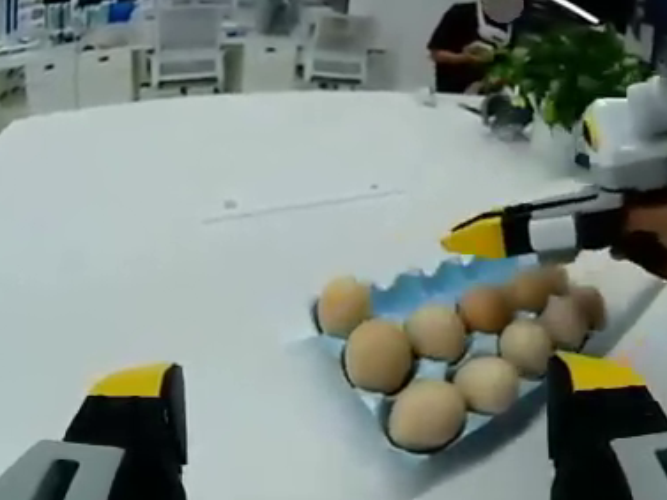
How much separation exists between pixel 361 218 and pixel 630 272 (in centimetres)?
37.0

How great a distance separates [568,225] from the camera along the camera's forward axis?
0.207 metres

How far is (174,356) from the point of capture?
0.850 feet

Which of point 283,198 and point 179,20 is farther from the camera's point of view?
point 179,20

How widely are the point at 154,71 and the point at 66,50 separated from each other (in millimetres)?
651

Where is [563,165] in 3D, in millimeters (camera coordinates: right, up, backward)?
(515, 175, -715)

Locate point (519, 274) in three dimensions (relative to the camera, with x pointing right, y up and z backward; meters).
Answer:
(0.155, -0.025, -0.291)

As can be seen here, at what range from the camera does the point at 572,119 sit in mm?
619

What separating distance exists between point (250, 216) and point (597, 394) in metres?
0.399

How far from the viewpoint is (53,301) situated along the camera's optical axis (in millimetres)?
273

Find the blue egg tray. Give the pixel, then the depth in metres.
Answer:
(406,287), 0.310 metres

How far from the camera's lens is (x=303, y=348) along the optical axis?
0.926 feet

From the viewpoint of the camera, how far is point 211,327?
0.945 ft

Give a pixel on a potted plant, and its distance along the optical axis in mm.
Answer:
[570,69], 580 mm

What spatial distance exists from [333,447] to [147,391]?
0.161 meters

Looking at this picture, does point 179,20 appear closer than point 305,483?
No

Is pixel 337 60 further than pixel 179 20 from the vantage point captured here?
Yes

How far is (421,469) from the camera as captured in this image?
0.671 feet

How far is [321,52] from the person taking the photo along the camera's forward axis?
2472mm
